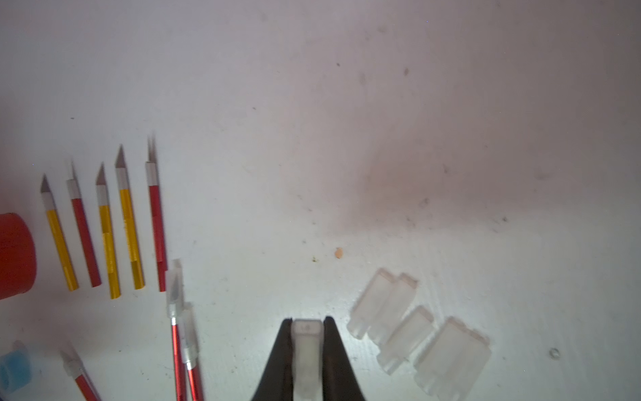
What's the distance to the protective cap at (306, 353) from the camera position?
7.5 centimeters
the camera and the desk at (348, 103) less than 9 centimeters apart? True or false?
false
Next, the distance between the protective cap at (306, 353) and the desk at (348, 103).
13.6 centimeters
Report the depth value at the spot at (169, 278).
21.4 centimeters
